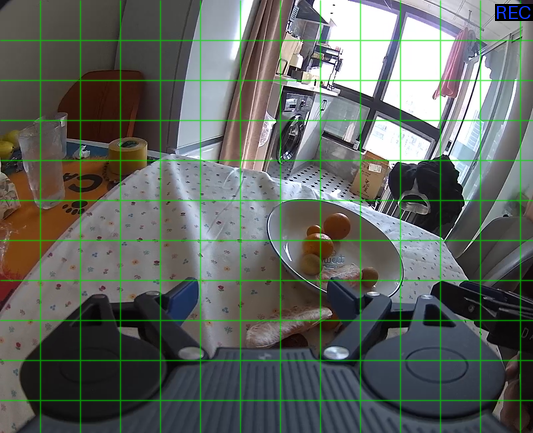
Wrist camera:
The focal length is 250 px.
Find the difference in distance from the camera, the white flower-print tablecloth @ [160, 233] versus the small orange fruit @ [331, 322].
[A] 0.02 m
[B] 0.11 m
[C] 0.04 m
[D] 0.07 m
D
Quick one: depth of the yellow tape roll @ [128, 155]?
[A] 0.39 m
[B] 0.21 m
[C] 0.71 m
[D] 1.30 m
A
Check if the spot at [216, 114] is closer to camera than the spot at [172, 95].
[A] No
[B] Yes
A
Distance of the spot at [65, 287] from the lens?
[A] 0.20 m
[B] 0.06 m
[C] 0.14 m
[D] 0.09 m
A
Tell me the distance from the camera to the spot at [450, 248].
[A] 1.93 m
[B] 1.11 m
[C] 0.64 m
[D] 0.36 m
B
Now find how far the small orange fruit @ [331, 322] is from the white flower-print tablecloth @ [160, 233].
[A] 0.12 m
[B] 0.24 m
B
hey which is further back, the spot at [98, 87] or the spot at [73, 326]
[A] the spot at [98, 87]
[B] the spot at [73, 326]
A
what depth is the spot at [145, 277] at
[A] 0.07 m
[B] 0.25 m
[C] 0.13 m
B
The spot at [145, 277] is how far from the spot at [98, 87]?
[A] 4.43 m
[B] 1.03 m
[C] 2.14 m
B
